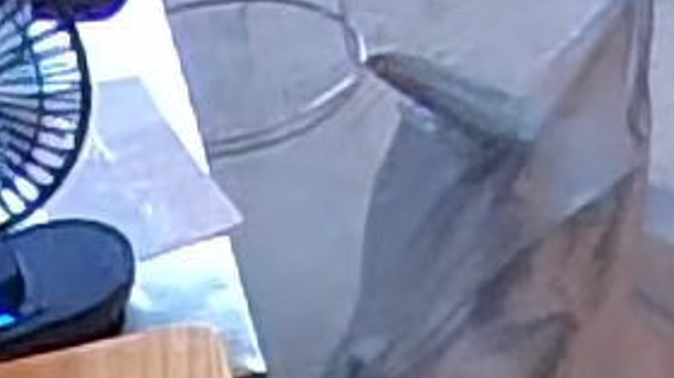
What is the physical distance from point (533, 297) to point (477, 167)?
0.11 m

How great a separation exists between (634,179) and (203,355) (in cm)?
58.8

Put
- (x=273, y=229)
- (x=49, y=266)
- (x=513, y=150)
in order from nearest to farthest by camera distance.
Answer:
(x=49, y=266)
(x=513, y=150)
(x=273, y=229)

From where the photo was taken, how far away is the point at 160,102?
1019 millimetres

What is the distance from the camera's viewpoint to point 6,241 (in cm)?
82.3

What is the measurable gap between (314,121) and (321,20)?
0.819 feet

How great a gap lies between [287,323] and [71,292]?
0.72 metres

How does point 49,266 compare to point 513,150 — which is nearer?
point 49,266

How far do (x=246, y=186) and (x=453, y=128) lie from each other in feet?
1.80

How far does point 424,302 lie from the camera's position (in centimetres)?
125.3

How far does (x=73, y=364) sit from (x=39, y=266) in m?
0.12

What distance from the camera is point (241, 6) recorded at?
205.9cm

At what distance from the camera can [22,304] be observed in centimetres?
82.7

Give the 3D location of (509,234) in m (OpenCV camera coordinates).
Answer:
(0.131, 0.035, 1.216)

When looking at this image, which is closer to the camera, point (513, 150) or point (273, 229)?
point (513, 150)

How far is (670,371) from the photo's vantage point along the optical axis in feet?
4.24

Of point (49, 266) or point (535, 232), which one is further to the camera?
point (535, 232)

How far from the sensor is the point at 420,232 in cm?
125.6

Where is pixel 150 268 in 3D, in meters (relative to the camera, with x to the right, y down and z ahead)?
(-0.101, 0.043, 0.881)

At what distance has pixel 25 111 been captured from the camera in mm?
856

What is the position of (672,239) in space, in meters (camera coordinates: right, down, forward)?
(0.273, 0.041, 1.297)

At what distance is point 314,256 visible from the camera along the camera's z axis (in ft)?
5.22

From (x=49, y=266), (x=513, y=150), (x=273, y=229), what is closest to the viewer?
(x=49, y=266)
